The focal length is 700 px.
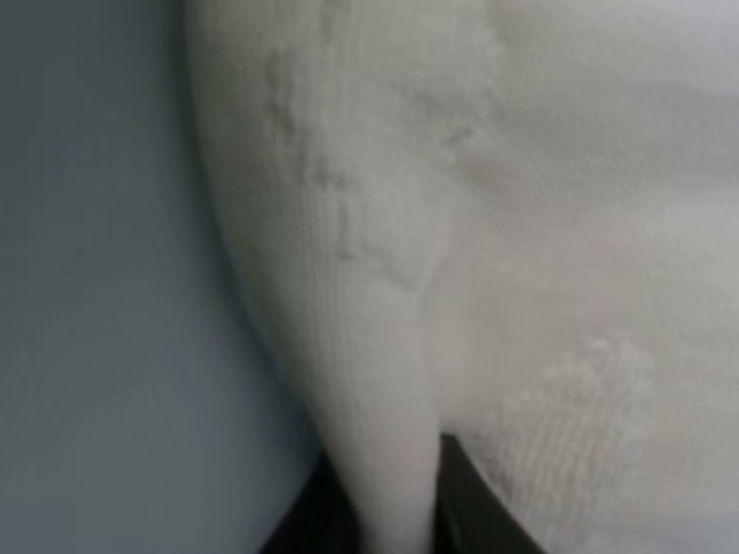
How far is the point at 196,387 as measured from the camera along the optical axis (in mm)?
116

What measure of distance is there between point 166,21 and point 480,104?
0.149 ft

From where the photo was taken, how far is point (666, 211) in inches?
4.23

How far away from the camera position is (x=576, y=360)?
11.1 cm

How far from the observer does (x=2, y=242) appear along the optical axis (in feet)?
0.364

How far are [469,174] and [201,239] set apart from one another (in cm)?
4.2

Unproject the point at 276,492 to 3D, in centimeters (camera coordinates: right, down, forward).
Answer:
(-1.6, 3.7, 12.1)

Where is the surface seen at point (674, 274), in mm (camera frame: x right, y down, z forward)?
(47, -1, 110)

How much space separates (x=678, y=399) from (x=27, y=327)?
10.5 centimetres

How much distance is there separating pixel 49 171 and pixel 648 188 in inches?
3.54

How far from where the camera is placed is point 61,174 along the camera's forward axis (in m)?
0.107

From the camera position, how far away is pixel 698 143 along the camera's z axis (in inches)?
4.12

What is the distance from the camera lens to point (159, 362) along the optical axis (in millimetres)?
115

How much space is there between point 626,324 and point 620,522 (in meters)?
0.033

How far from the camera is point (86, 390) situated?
118mm

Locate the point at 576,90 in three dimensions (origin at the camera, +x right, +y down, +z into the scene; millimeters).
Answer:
(29, -27, 100)

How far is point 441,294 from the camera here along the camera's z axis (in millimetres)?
106

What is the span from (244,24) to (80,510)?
8.7 cm
